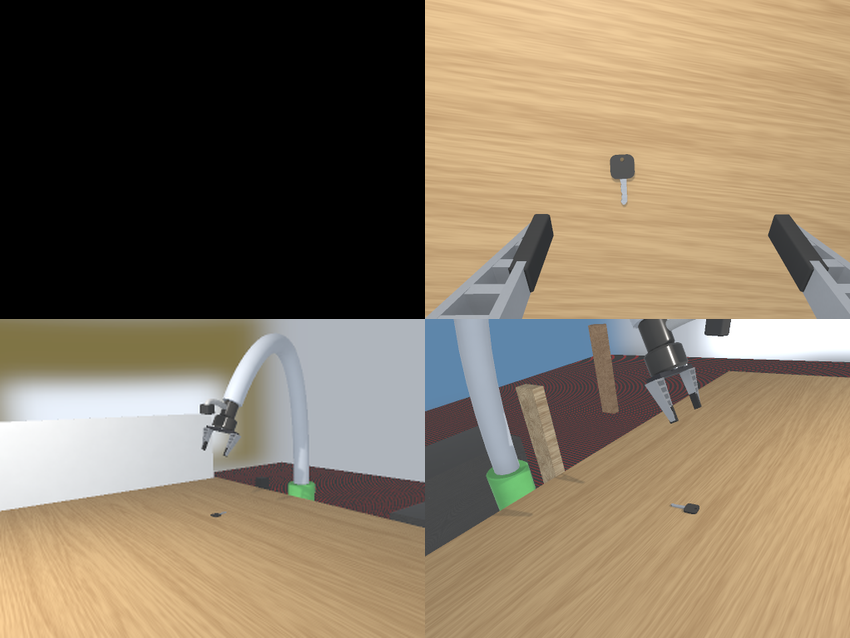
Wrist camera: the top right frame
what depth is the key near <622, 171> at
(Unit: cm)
26.7 cm
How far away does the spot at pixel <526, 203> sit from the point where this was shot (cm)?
26.2 cm
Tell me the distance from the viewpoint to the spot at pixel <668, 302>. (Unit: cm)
29.1 cm
